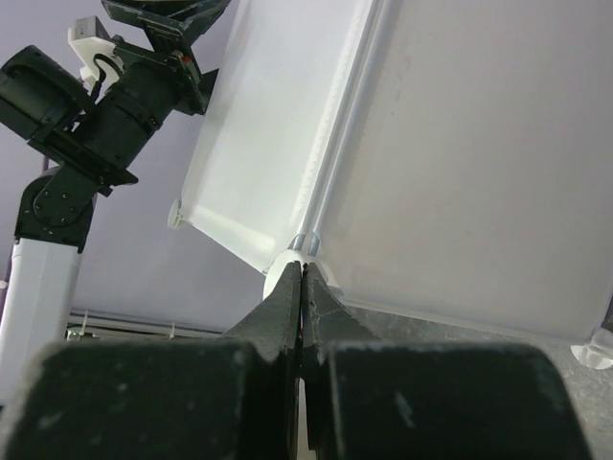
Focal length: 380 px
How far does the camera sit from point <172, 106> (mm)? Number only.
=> 382
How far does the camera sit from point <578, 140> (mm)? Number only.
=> 230
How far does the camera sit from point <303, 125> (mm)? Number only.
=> 193
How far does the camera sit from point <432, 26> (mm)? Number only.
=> 181
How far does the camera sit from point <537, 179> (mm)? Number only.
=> 224
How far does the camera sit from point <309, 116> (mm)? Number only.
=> 190
